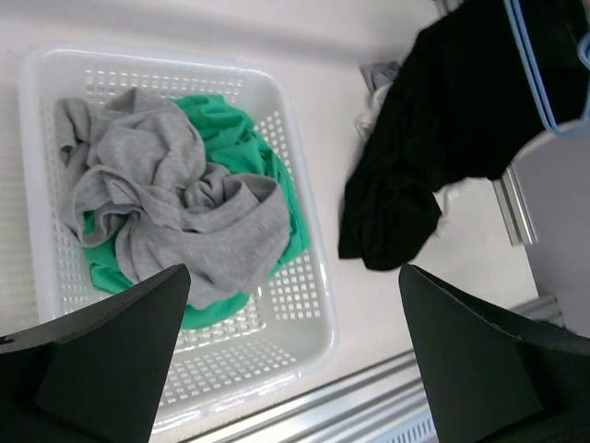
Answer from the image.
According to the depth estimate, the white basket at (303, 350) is 393 millimetres from the camera.
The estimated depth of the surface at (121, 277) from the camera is 353 millimetres.
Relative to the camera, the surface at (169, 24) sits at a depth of 486 millimetres.
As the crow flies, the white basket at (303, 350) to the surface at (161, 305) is 299 millimetres.
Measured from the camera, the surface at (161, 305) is 119 millimetres away.
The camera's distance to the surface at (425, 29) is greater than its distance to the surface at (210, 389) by 285 millimetres.
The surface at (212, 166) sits 371 millimetres from the camera.
